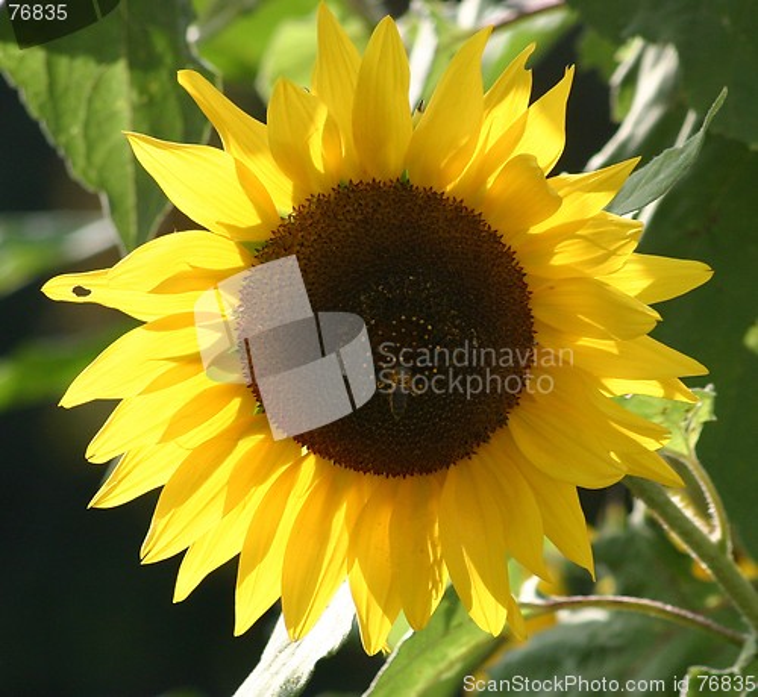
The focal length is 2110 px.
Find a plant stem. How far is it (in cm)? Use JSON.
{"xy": [634, 608], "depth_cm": 72.7}
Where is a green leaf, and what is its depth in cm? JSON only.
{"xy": [663, 170], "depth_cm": 61.8}
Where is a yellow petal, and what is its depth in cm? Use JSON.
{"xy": [156, 275], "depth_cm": 64.6}
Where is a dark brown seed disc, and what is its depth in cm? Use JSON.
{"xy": [414, 320], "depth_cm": 65.2}
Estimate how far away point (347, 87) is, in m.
0.63
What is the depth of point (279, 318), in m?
0.65
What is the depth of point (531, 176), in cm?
61.7
